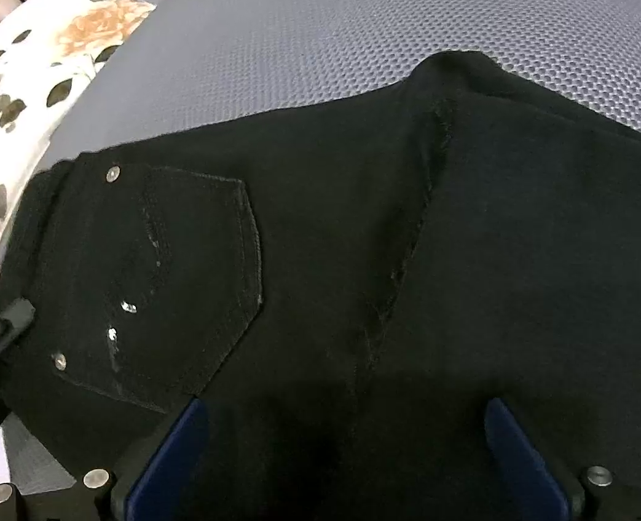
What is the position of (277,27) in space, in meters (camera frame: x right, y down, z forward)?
(-0.037, -0.187, 0.263)

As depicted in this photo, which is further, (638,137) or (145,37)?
(145,37)

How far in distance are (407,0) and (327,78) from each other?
9.9 cm

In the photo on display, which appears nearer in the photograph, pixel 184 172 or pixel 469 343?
pixel 469 343

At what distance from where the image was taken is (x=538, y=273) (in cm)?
11.7

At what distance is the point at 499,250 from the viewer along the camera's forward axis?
0.410ft

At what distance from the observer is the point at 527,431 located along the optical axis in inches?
3.14

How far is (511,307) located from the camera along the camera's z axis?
0.381 ft

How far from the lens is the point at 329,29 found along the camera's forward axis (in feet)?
0.773

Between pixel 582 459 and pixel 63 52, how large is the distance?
70.4 cm

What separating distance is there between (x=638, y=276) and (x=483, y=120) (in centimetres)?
8.9

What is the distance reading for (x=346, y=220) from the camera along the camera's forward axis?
0.507 ft

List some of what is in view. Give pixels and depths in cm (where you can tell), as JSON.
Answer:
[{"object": "grey mesh mattress", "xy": [347, 18]}, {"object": "pants", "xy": [470, 277], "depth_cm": 12.6}]

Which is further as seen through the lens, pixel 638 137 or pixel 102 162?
pixel 102 162

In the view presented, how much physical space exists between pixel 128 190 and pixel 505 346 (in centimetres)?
20.2

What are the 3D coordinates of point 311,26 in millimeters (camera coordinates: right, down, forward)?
(-10, -175, 246)

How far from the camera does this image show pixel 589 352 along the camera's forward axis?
10.0 centimetres

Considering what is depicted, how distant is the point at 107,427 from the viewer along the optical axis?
0.155 m
